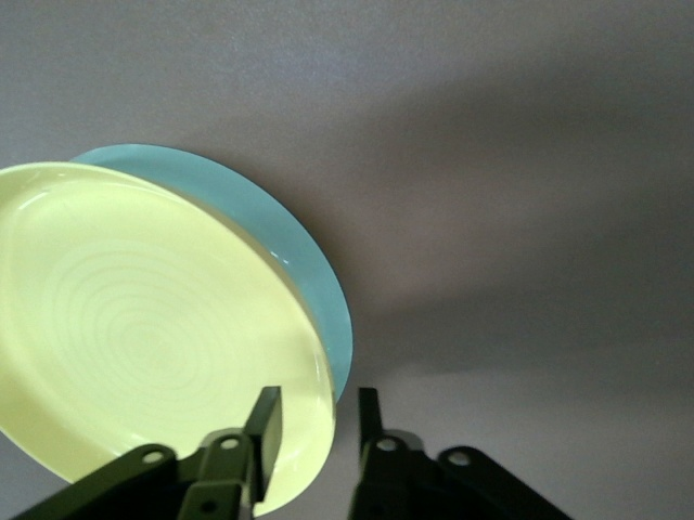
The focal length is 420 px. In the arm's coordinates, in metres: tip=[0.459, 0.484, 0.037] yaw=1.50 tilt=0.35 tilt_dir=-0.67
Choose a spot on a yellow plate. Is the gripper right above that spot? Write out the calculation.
Yellow plate: at (150, 320)
Spot straight below the gripper: (329, 393)
Error right in the image ≈ -0.088 m
Error up in the image ≈ 0.020 m
Image right, in the arm's axes = (cos(yaw), sin(yaw)) = (cos(1.50), sin(1.50)) = (0.071, 0.997)
Image up, in the arm's axes = (-sin(yaw), cos(yaw)) = (-0.997, 0.071)
Move = error right * image right + error up * image up = -0.088 * (0.071, 0.997) + 0.020 * (-0.997, 0.071) = (-0.026, -0.086) m
Goal = tip + move = (0.459, 0.484) + (-0.026, -0.086) = (0.433, 0.398) m
Distance to move = sqrt((-0.026)^2 + (-0.086)^2) = 0.090 m
Lined up (within 0.02 m)? 0.090 >= 0.02, so no
